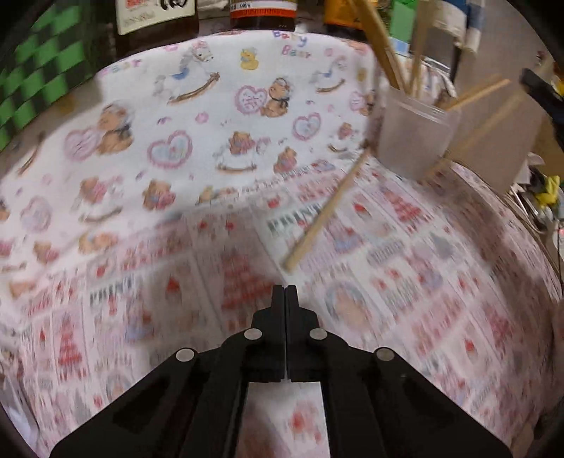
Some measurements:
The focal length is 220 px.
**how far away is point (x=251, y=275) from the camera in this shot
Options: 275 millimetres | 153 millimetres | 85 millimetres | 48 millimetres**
153 millimetres

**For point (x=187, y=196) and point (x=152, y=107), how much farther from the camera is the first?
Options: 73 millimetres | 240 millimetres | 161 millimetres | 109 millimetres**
73 millimetres

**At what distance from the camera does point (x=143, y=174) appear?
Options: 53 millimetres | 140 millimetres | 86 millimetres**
140 millimetres

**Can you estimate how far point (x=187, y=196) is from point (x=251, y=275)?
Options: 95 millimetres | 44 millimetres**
95 millimetres

